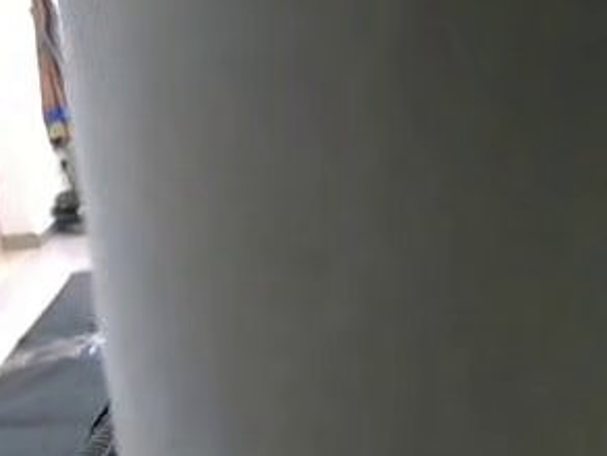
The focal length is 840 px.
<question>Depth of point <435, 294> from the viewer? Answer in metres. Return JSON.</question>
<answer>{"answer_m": 0.046}</answer>
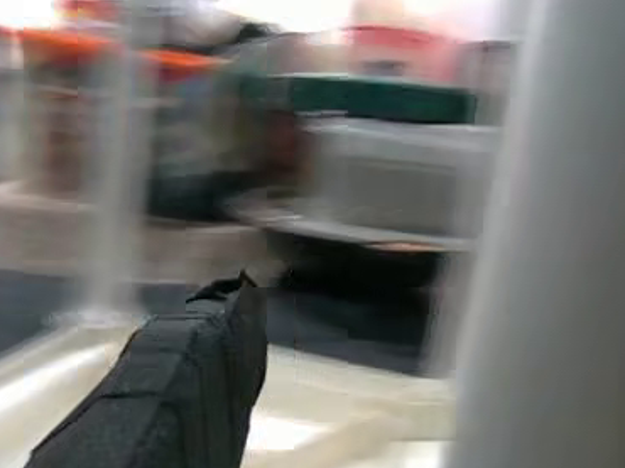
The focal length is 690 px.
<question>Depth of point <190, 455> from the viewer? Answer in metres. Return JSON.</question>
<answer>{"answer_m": 0.072}</answer>
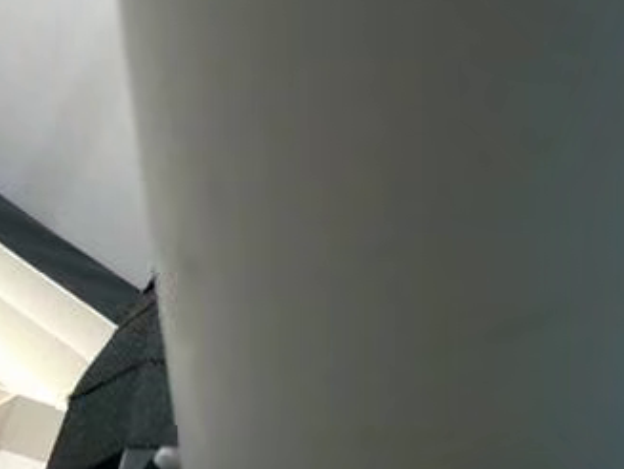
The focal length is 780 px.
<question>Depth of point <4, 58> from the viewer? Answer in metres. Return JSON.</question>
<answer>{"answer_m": 0.690}</answer>
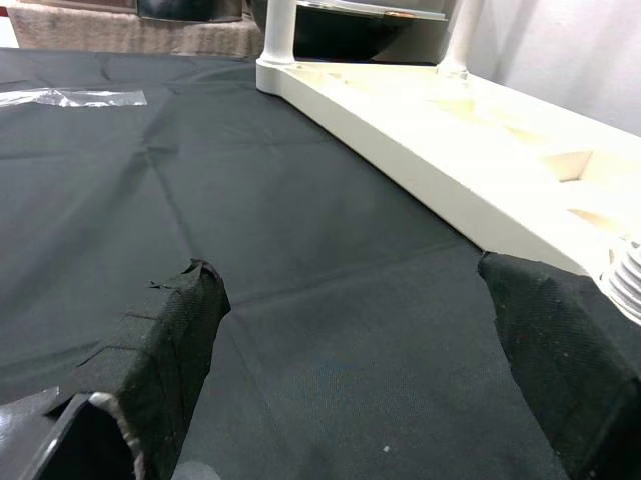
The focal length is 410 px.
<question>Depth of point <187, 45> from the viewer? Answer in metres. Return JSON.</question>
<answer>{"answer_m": 0.972}</answer>
